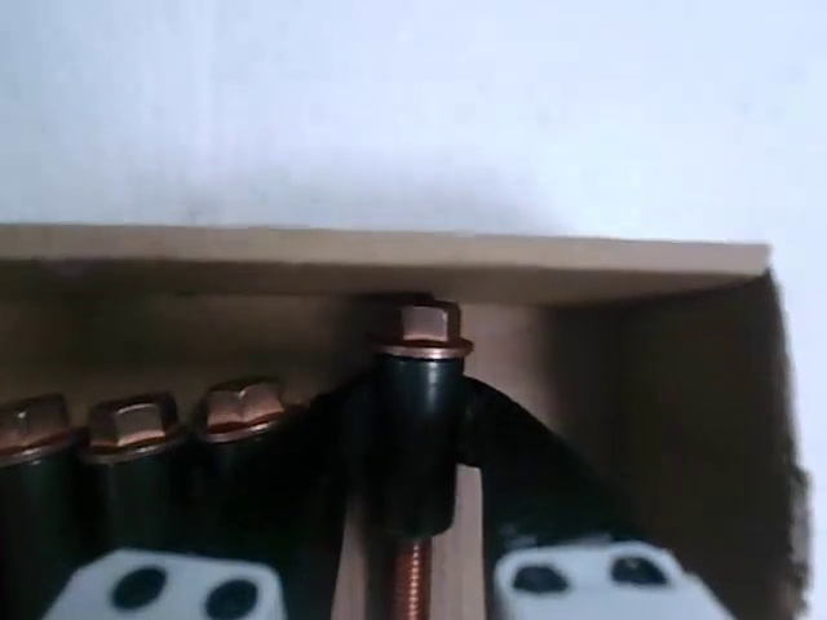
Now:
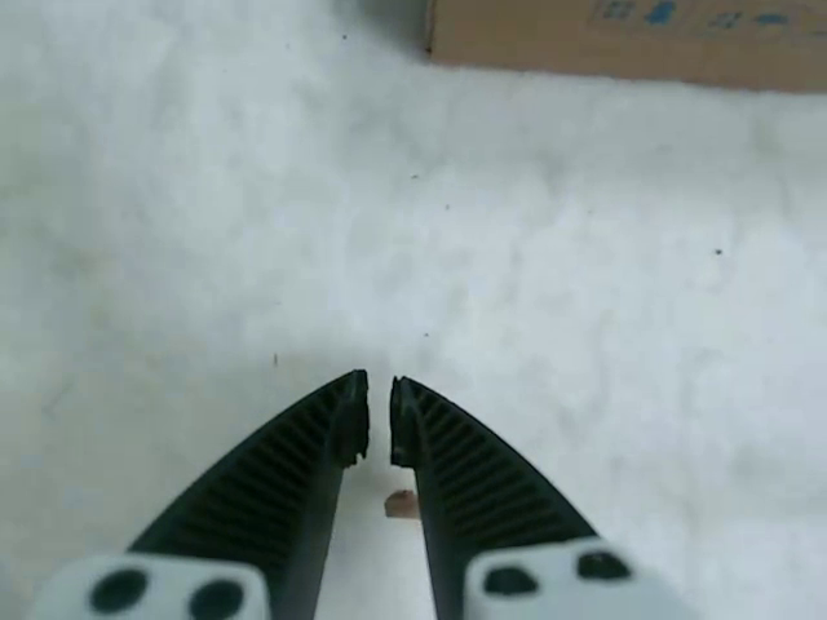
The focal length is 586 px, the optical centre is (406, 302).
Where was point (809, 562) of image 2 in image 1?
out of view
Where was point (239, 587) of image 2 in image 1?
on the gripper
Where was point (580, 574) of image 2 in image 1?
on the gripper
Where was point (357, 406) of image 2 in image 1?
on the gripper
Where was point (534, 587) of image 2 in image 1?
on the gripper
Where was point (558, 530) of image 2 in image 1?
on the gripper
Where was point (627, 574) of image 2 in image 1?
on the gripper
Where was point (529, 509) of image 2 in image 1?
on the gripper
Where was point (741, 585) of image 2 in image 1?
out of view
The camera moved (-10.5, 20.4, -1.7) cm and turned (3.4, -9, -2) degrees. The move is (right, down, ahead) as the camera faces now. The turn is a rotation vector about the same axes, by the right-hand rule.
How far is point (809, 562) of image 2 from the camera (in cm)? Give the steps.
In image 1: out of view, so can't triangulate
Estimated depth ≈ 14.6 cm
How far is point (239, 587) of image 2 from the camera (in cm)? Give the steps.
In image 1: it moves with the camera, so can't triangulate
Estimated depth ≈ 7.3 cm
